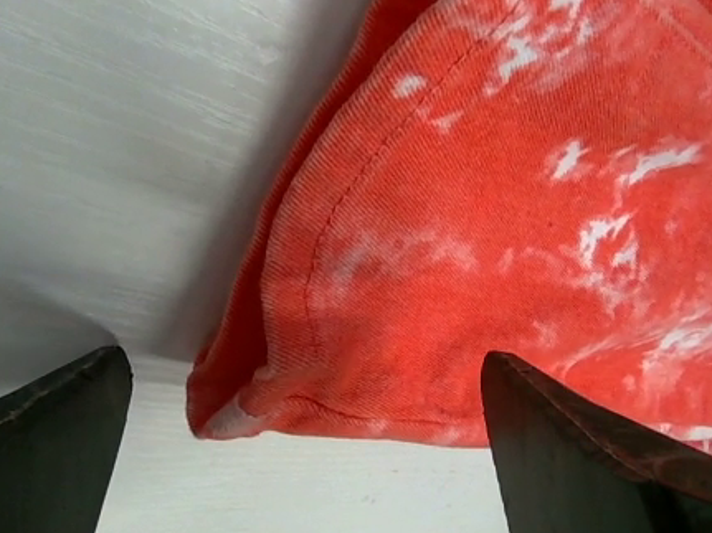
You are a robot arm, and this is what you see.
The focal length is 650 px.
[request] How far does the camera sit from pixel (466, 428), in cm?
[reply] 21.1 cm
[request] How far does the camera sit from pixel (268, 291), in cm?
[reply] 13.8 cm
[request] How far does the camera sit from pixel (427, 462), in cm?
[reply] 24.4 cm
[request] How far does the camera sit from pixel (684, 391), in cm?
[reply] 29.4 cm
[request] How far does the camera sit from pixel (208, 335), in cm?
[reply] 15.6 cm
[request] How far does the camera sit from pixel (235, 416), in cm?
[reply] 14.8 cm
